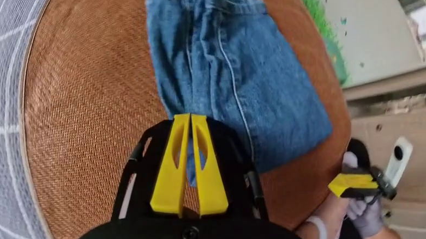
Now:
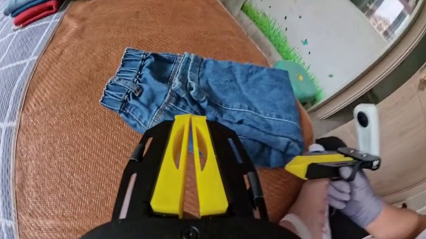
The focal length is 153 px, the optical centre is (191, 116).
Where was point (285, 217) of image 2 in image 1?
[310, 219]
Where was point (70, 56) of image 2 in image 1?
[83, 16]
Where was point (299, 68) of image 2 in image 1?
[333, 46]
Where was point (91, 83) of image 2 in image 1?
[123, 62]
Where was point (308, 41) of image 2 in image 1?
[347, 21]
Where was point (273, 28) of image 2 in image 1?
out of view
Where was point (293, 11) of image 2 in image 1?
out of view
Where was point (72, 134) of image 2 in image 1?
[106, 146]
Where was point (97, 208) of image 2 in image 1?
hidden
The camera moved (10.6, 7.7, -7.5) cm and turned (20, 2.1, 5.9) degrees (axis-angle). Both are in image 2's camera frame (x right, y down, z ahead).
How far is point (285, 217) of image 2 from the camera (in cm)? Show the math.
Same point in image 1: (310, 219)
Lens distortion: too large to triangulate
Depth ≈ 22.4 cm
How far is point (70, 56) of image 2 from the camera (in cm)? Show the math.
Same point in image 1: (83, 16)
Lens distortion: too large to triangulate
Depth ≈ 30.5 cm
